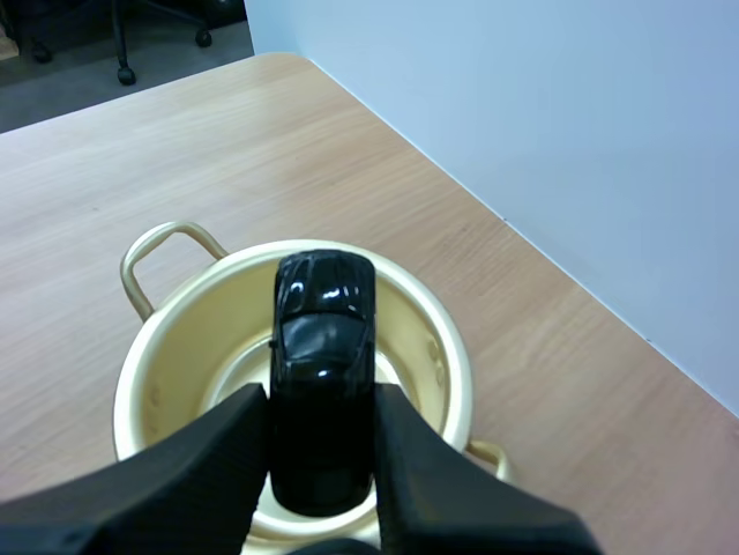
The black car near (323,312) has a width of 1 inch.
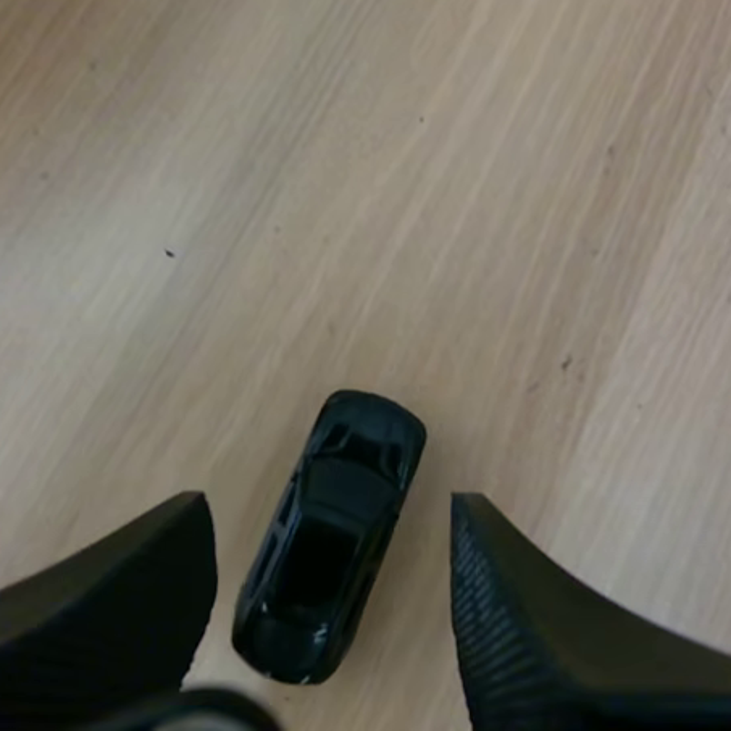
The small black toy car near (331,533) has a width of 1 inch.
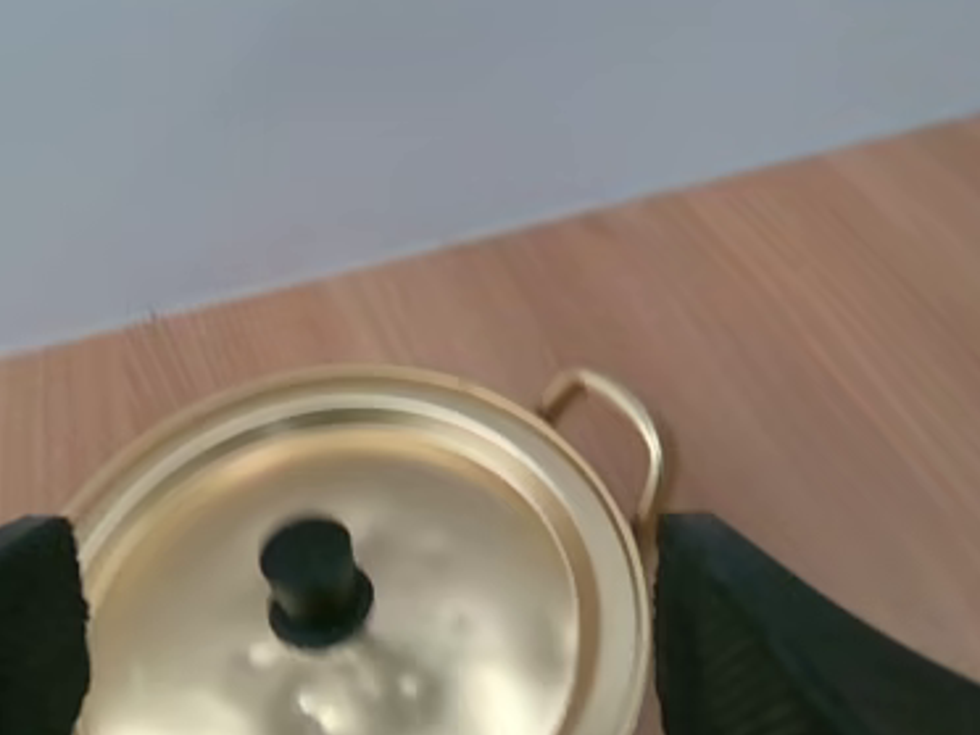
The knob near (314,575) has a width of 1 inch.
